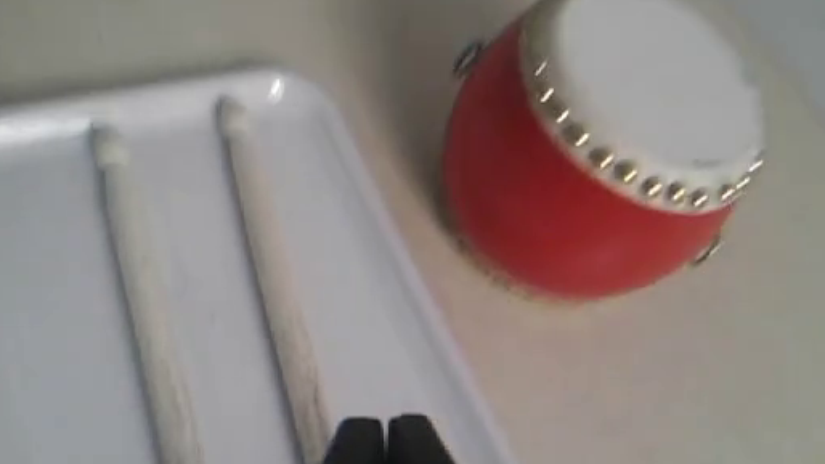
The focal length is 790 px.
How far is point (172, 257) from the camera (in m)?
0.342
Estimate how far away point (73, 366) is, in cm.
30.7
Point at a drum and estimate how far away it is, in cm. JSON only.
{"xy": [601, 143], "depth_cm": 30.5}
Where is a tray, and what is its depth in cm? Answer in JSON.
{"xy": [5, 336], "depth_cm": 30.5}
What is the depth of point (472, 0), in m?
0.493
